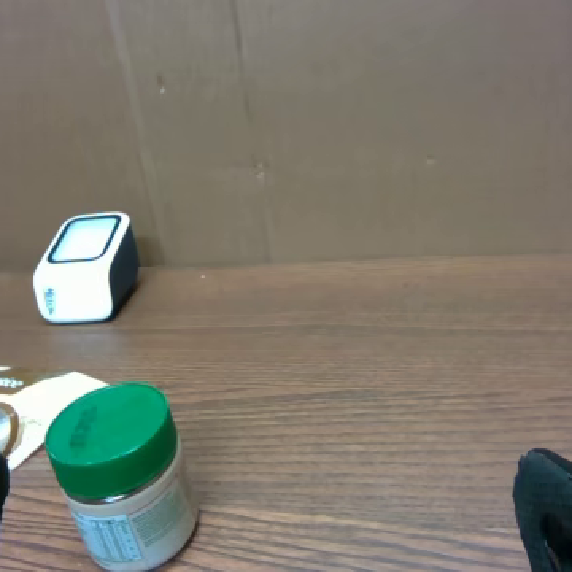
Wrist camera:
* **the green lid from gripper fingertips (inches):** 7.6
